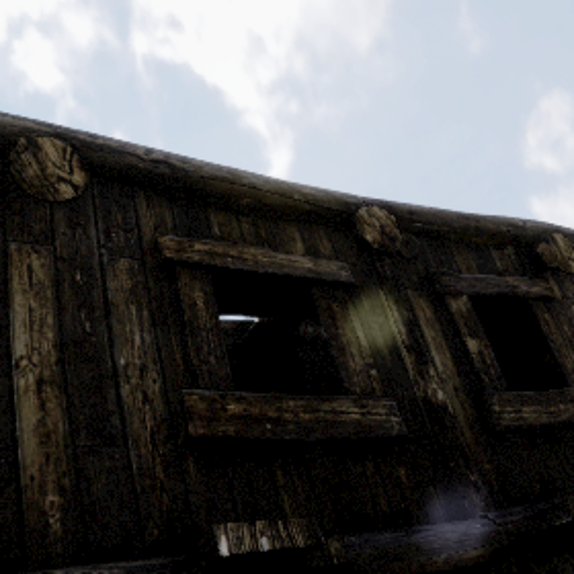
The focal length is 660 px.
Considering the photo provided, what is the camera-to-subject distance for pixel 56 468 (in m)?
3.15

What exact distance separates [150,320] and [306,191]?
183 cm

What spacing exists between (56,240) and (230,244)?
993 mm

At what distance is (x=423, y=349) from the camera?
181 inches

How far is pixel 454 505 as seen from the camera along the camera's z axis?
12.6 ft

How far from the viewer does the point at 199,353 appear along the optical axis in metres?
3.90

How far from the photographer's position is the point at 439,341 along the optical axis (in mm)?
4787

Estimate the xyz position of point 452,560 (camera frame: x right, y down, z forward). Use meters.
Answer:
(0.91, 1.53, 3.40)

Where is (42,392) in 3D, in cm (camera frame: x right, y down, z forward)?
(-116, 53, 341)

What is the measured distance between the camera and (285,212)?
5061 mm

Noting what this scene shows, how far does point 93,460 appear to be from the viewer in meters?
3.24

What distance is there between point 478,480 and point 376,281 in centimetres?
170

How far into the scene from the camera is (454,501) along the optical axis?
3.86 m

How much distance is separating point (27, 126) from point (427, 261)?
2864mm

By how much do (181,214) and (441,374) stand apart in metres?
2.05

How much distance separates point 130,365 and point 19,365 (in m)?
0.51

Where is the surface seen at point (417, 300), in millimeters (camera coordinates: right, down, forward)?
(1004, 100, 4994)

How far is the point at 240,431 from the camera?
356cm
